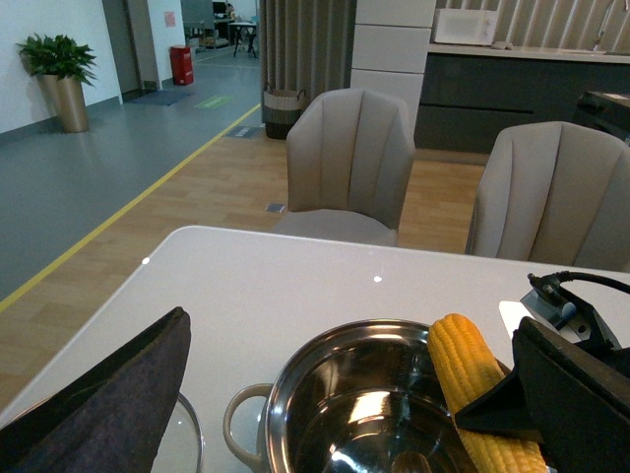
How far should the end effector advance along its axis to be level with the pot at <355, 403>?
~19.7 cm
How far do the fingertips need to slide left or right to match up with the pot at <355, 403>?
Right: 3.5 cm
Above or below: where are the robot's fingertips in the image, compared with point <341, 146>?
Below
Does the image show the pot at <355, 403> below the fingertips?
Yes
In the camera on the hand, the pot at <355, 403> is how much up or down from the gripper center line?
Down: 28.6 cm
